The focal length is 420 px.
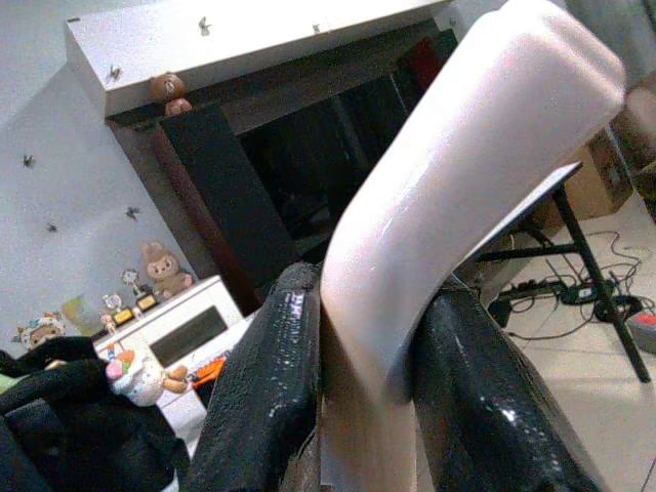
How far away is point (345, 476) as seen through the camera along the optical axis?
8.9cm

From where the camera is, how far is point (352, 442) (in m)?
0.085

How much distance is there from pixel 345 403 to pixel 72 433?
1.914 ft

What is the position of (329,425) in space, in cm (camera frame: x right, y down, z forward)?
(0.0, 3.8, 8.5)

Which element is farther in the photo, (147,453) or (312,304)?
(147,453)

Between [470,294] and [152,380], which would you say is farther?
[152,380]

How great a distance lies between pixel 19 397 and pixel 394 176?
0.588 metres

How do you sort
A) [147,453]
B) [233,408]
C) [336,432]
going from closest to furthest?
[233,408] → [336,432] → [147,453]

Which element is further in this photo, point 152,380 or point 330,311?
point 152,380

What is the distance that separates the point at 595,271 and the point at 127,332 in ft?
4.217

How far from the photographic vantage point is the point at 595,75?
0.063 meters

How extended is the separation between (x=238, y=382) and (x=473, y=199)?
0.047 meters

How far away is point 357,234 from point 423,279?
14mm

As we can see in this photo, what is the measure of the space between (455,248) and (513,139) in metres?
0.019

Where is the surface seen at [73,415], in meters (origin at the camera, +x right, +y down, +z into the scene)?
(-0.328, 0.221, 0.528)

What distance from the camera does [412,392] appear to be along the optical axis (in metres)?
0.081

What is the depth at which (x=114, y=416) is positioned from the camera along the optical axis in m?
0.582

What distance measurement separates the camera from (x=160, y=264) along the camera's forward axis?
1533 millimetres

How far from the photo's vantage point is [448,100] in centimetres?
6.6

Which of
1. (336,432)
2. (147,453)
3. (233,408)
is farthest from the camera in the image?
(147,453)

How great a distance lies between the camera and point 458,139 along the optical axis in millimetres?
66

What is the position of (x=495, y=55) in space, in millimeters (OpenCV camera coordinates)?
(26, -29, 63)

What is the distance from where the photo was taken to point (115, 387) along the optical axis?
1.960ft
